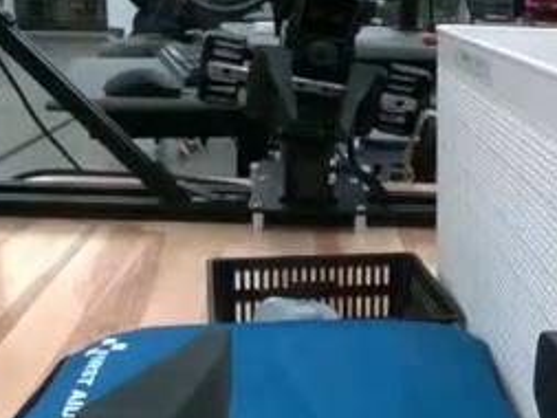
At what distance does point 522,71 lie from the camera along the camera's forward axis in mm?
301

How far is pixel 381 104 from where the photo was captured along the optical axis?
0.583 m

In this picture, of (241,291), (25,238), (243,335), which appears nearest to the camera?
(243,335)

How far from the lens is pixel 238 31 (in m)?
0.607

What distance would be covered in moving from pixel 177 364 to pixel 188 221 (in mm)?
704

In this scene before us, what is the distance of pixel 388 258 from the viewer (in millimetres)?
541

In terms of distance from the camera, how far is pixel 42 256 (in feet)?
2.236

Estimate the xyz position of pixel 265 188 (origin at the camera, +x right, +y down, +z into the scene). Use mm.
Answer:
(-13, -22, 789)

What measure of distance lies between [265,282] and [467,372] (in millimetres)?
213

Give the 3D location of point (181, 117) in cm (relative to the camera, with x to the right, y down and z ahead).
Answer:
(-15.0, -14.2, 114.2)

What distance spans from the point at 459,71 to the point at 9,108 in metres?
0.531

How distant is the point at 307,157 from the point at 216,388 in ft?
2.181

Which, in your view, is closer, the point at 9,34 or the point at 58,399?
the point at 58,399

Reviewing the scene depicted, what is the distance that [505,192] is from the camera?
1.123ft

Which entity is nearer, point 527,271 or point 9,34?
point 527,271

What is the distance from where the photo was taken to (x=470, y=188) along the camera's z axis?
42.5cm

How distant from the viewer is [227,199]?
79.1 cm

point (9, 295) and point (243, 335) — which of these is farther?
point (9, 295)

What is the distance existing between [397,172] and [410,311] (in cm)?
39.0

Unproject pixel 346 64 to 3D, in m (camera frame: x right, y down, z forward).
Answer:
(0.055, -0.115, 0.578)

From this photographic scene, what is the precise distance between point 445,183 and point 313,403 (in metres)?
0.230

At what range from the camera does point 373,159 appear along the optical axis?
34.10 inches

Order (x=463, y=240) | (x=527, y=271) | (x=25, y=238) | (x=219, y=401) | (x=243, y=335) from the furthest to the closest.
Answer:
(x=25, y=238)
(x=463, y=240)
(x=243, y=335)
(x=527, y=271)
(x=219, y=401)
